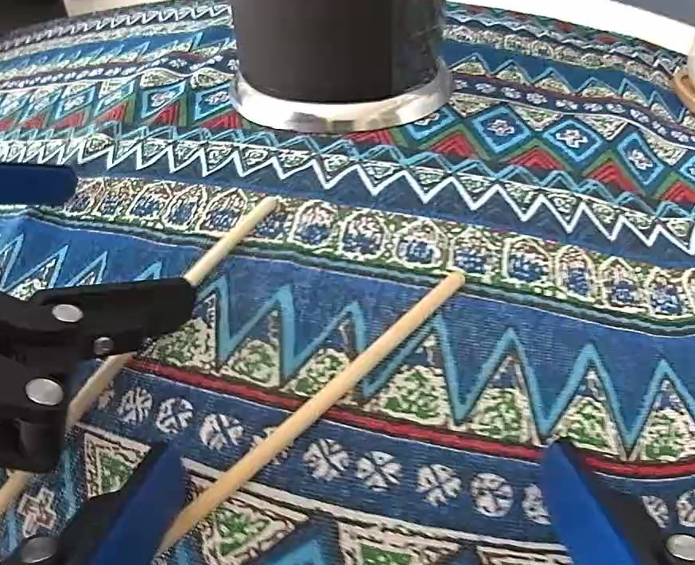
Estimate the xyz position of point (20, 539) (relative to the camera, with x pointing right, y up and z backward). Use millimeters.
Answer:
(-93, -70, -100)

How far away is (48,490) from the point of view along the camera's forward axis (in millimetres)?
110

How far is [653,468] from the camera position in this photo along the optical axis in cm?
10.9

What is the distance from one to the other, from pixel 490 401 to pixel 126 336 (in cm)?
9.9

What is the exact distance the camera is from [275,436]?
4.77 inches

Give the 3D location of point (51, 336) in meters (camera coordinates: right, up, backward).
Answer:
(-0.065, -0.011, -0.093)

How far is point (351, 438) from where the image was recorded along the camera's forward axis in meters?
0.121

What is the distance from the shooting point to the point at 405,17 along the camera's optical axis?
0.186 metres

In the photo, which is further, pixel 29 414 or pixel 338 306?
pixel 338 306

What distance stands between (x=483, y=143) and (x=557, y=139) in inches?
1.52

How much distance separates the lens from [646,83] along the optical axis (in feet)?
0.852

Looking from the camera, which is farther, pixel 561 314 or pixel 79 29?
pixel 79 29

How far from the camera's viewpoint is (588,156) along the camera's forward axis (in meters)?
0.199

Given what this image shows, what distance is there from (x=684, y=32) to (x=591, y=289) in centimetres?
42.5

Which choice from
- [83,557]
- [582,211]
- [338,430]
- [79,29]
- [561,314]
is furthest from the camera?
[79,29]

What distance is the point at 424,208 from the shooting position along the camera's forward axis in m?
0.177

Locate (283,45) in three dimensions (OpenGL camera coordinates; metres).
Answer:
(-0.028, 0.103, -0.194)

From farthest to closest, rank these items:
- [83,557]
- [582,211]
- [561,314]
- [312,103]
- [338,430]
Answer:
[312,103], [582,211], [561,314], [338,430], [83,557]

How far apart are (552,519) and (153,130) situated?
23.3 cm

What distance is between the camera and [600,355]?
13.4cm

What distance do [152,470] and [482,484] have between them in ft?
0.257

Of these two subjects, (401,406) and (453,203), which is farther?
(453,203)

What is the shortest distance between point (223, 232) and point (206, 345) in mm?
48
